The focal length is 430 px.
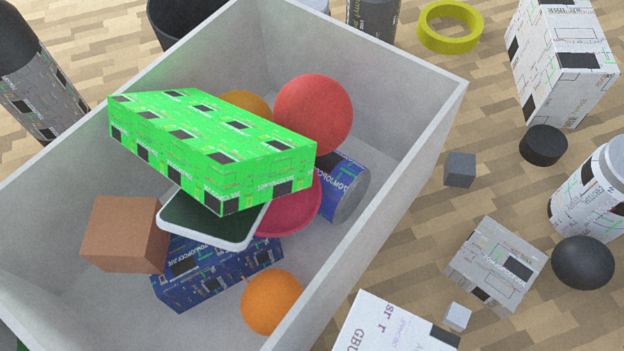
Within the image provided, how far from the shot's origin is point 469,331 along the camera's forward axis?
439 mm

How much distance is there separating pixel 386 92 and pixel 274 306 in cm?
25.0

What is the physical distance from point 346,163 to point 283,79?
17.7cm

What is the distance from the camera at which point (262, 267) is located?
1.543 feet

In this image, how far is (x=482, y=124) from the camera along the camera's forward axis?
0.574m

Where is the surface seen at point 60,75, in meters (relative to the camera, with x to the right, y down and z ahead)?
(-0.293, -0.117, 0.496)

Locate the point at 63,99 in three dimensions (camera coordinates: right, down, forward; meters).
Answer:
(-0.294, -0.090, 0.502)

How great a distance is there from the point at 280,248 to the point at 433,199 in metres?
0.199

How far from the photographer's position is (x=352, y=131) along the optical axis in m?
0.560

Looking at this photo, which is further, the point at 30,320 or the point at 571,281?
the point at 571,281

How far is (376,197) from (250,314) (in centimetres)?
17.0

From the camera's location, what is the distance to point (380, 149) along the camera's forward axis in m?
0.549

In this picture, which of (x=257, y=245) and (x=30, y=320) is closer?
(x=30, y=320)

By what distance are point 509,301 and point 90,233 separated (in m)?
0.399

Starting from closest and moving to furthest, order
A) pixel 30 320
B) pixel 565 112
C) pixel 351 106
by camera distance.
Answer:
pixel 30 320 → pixel 351 106 → pixel 565 112

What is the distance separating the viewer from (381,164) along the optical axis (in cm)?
54.2

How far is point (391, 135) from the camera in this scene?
513mm

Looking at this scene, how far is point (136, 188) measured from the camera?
48.1 centimetres

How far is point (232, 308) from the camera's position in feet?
1.492

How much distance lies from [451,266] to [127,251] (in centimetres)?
31.5

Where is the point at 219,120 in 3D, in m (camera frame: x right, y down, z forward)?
(-0.077, -0.046, 0.353)

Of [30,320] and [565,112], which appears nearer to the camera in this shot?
[30,320]

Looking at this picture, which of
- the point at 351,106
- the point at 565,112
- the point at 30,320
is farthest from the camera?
the point at 565,112
